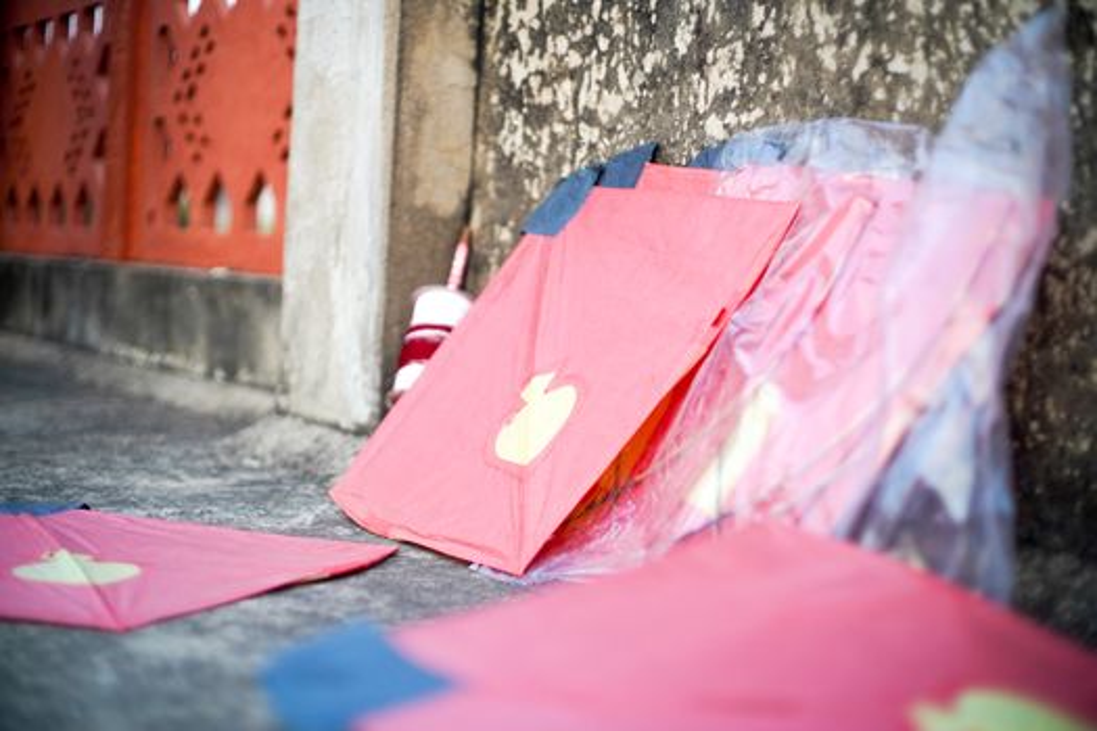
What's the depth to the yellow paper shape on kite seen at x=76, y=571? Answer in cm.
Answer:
146.2
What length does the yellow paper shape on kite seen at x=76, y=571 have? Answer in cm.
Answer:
11.8
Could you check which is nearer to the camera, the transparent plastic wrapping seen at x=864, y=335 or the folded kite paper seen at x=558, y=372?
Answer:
transparent plastic wrapping
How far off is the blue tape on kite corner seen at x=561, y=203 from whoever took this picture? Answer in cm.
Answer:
186.6
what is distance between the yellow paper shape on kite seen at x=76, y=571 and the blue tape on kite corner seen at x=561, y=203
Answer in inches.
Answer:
28.4
